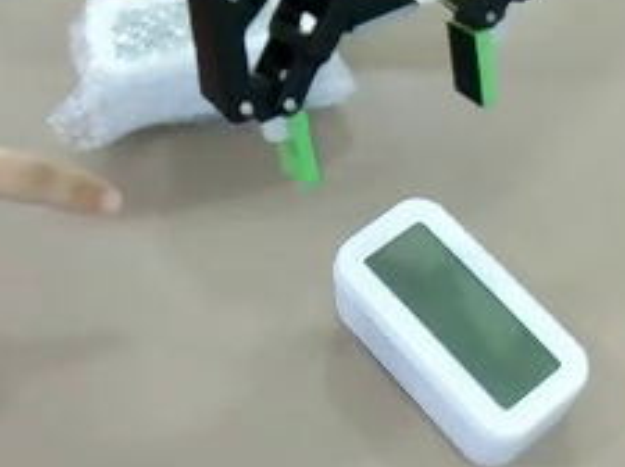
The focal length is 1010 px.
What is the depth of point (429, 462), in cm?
51.0
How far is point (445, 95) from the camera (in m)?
0.606
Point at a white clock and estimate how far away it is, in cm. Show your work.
Position in the image: (468, 343)
Edge pixels: (399, 380), (510, 276)
Span in the image = √((510 − 399)² + (380 − 276)²) = 152 px
True span ≈ 7.9 cm
Distance from the camera = focal length × true span / span in the image = 1010 × 7.9 / 152 = 52.5 cm
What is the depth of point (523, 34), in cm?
62.0
